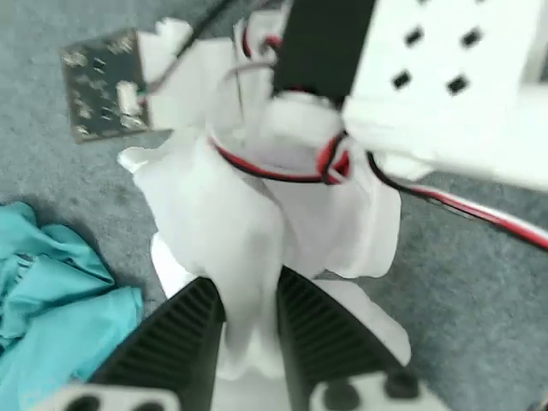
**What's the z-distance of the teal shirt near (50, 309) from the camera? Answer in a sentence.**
The distance between the lens and the teal shirt near (50, 309) is 0.286 metres.

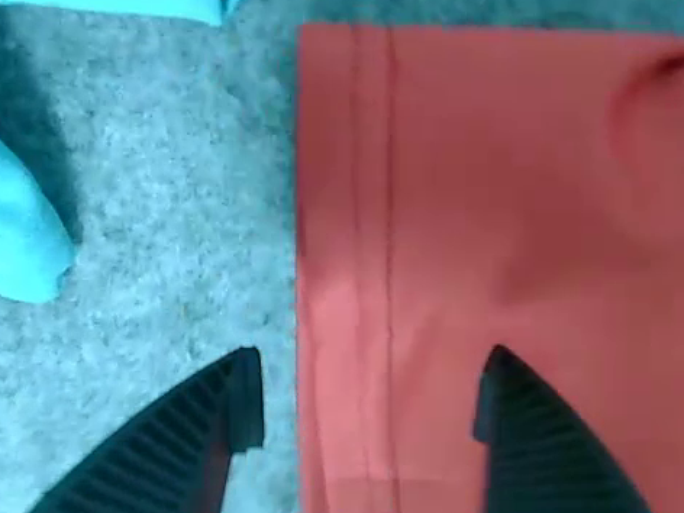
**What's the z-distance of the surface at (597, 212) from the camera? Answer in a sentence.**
The distance between the lens and the surface at (597, 212) is 0.154 metres.

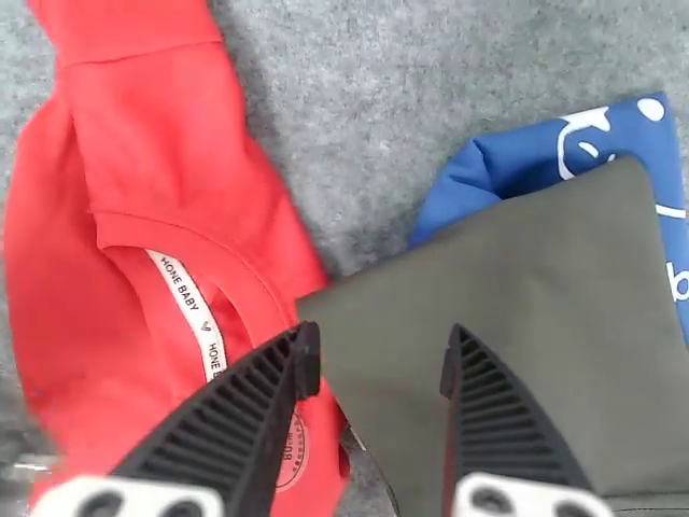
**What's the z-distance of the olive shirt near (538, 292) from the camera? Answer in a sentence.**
The distance between the lens and the olive shirt near (538, 292) is 0.198 metres.

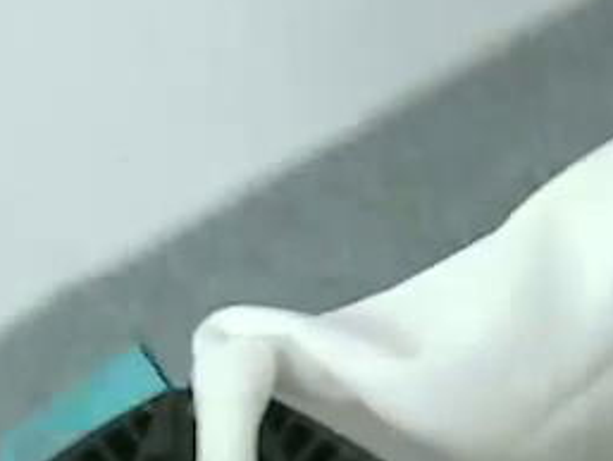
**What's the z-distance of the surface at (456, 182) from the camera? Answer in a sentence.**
The distance between the lens and the surface at (456, 182) is 0.456 metres.

